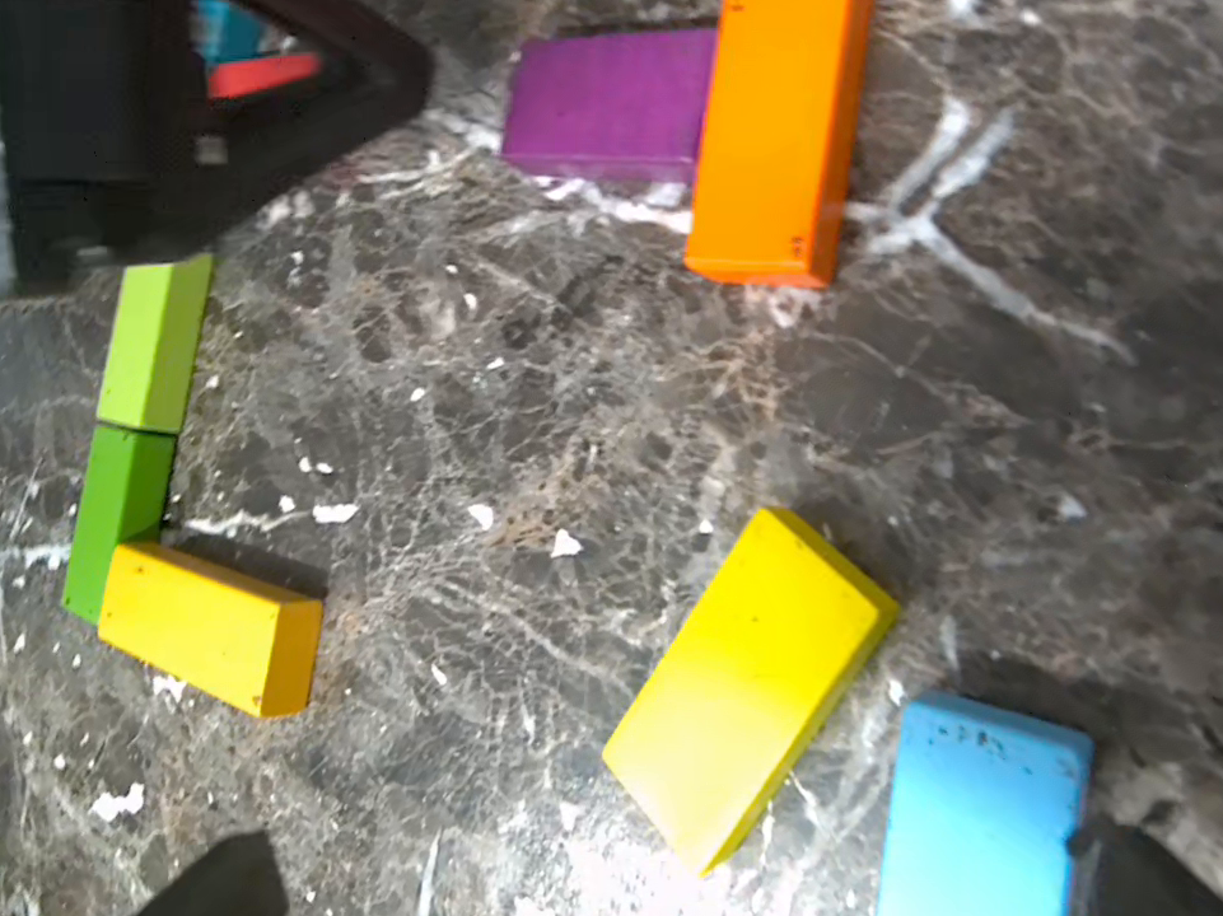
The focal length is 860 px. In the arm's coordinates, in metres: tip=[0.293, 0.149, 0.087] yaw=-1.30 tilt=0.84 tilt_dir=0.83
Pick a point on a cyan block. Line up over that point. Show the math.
Cyan block: at (978, 872)
Spot straight below the gripper: (885, 762)
Offset right in the image ~ 0.019 m
Offset up in the image ~ -0.013 m
Image right, in the arm's axes = (cos(yaw), sin(yaw)) = (cos(-1.30), sin(-1.30)) = (0.267, -0.964)
Image up, in the arm's axes = (-sin(yaw), cos(yaw)) = (0.964, 0.267)
Move = offset right * image right + offset up * image up = 0.019 * (0.267, -0.964) + (-0.013) * (0.964, 0.267) = (-0.007, -0.022) m
Target = tip + move = (0.293, 0.149) + (-0.007, -0.022) = (0.286, 0.127) m
Length of the move = sqrt((-0.007)**2 + (-0.022)**2) = 0.023 m
Lined up before moving (within 0.02 m)? 0.023 >= 0.02, so no
